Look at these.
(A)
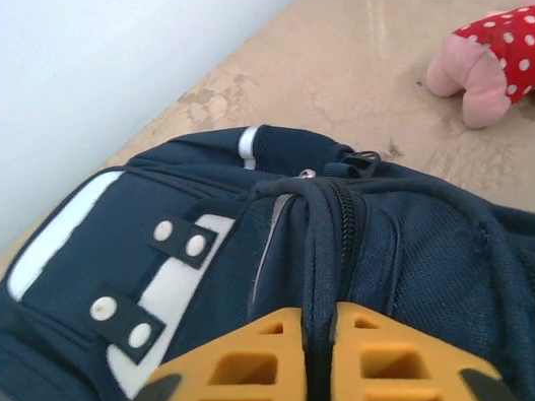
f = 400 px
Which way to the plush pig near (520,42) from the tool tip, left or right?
right
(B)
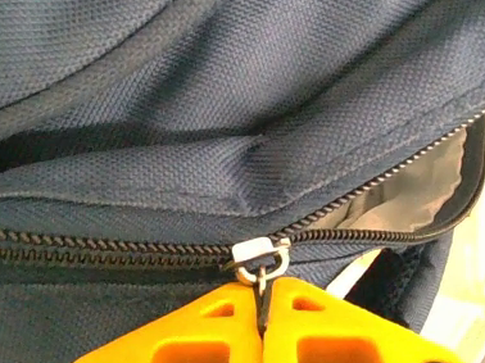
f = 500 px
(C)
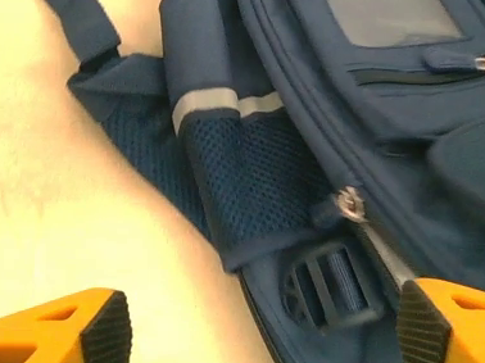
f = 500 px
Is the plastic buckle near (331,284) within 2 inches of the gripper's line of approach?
no
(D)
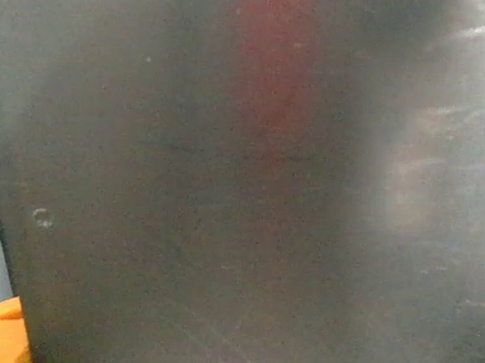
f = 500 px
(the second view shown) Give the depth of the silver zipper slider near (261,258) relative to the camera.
3.8 inches
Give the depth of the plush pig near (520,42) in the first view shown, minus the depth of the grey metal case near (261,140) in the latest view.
9.9 inches
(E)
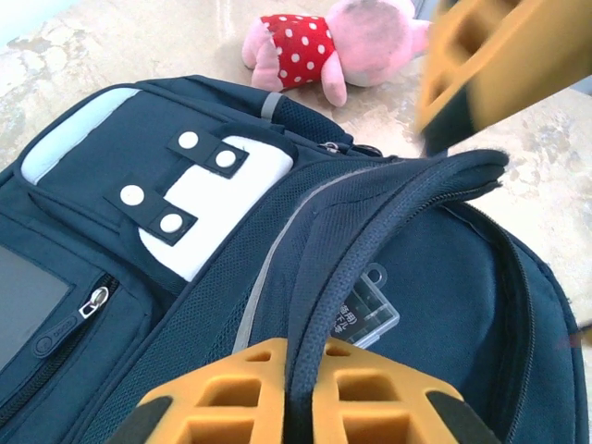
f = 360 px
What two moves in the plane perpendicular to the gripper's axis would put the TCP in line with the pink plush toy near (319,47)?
right 1.0 inches / up 2.7 inches
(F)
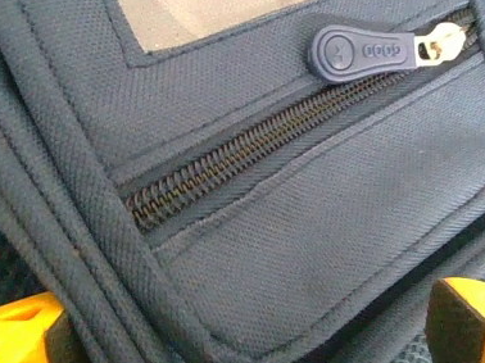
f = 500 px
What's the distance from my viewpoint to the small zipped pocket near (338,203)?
4.5 inches
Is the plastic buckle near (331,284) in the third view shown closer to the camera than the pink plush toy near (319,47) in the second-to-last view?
yes
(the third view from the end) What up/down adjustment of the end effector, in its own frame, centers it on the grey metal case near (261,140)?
up 1.8 inches
